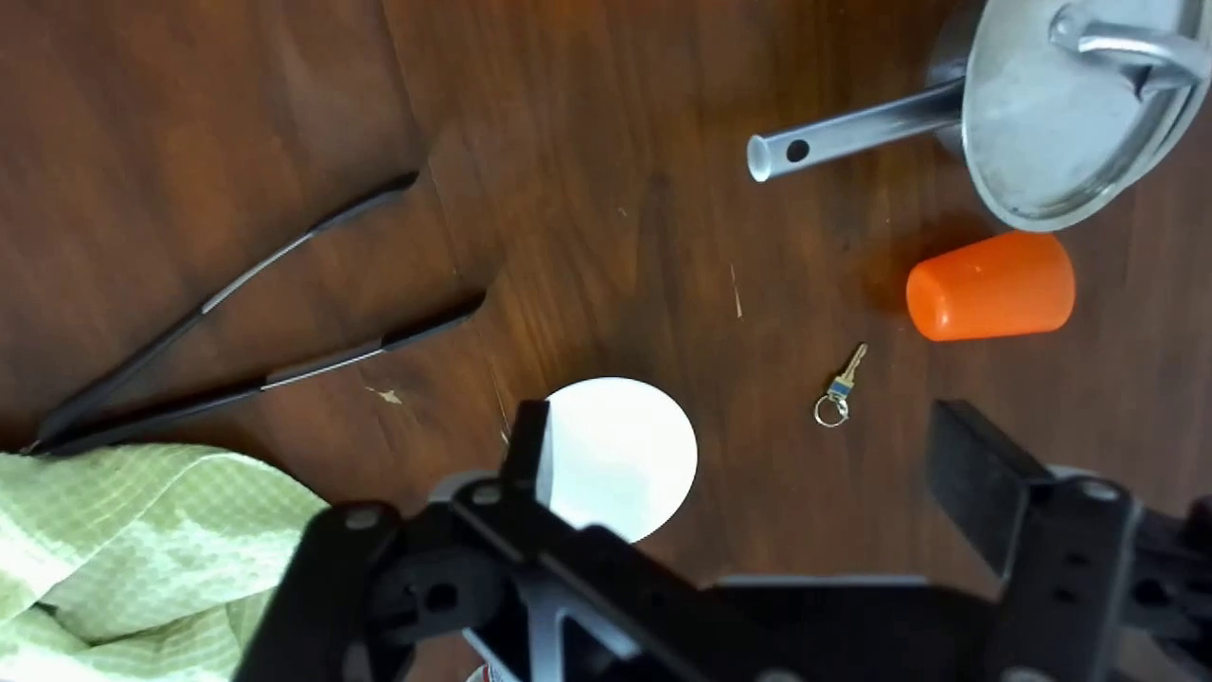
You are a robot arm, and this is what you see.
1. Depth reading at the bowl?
509mm
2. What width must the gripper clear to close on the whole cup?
67mm
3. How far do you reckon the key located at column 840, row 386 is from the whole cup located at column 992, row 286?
127mm
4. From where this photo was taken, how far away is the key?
535mm
